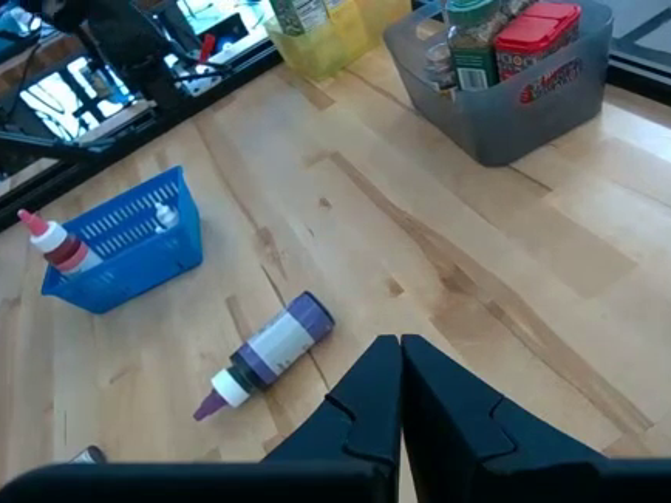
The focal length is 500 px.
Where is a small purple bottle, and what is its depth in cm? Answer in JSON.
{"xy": [299, 325], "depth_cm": 36.1}
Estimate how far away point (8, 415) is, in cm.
45.6
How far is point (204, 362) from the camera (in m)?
0.411
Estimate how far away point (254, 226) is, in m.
0.510
